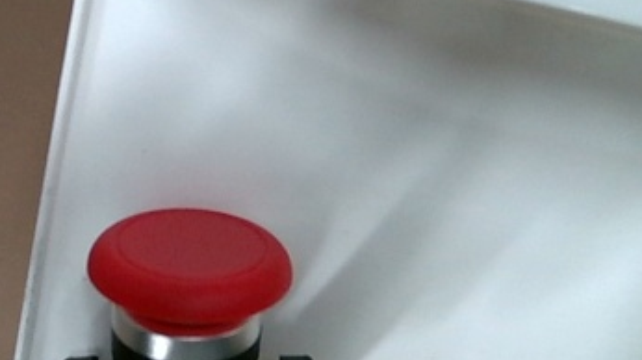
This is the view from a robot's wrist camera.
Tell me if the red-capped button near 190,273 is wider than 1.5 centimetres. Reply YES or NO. YES
